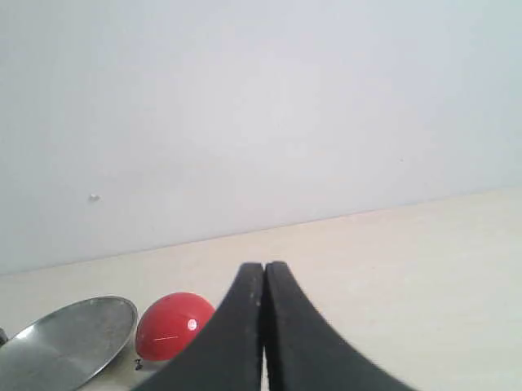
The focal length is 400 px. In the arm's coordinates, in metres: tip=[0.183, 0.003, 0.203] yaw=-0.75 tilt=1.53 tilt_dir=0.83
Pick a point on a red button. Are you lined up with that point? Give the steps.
Red button: pixel (172, 327)
Going straight down, the gripper lands: below the image
Offset right in the image: about -0.137 m
Offset up in the image: about 0.223 m
Image right, in the arm's axes = (cos(yaw), sin(yaw)) = (cos(-0.75), sin(-0.75)) = (0.732, -0.682)
Image up, in the arm's axes = (-sin(yaw), cos(yaw)) = (0.682, 0.732)
Move = offset right * image right + offset up * image up = -0.137 * (0.732, -0.682) + 0.223 * (0.682, 0.732) = (0.052, 0.257) m
Goal = tip + move = (0.183, 0.003) + (0.052, 0.257) = (0.235, 0.260) m
Length of the move = sqrt(0.052^2 + 0.257^2) = 0.262 m
Lined up (within 0.02 m)? 0.262 >= 0.02, so no
